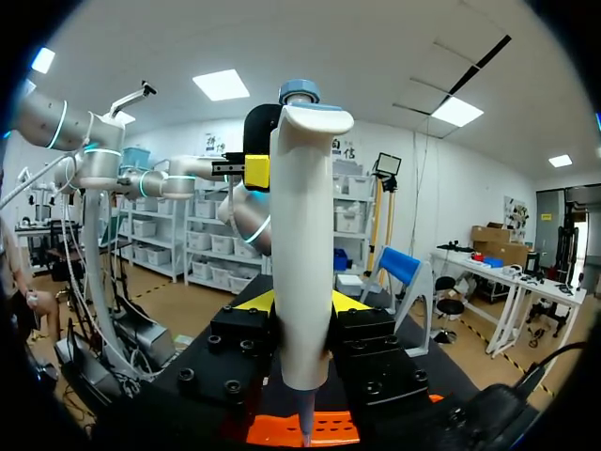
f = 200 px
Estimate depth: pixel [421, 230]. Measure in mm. Roughly 2639 millimetres from the viewpoint.
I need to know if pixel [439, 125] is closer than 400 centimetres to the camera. Yes
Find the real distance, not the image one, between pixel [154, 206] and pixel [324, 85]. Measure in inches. Roughly 122.7 inches in a straight line.
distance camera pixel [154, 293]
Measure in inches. I'd estimate 71.5 inches.
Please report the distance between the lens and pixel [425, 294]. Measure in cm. Depth: 37.7 centimetres.
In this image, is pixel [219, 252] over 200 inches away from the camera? No
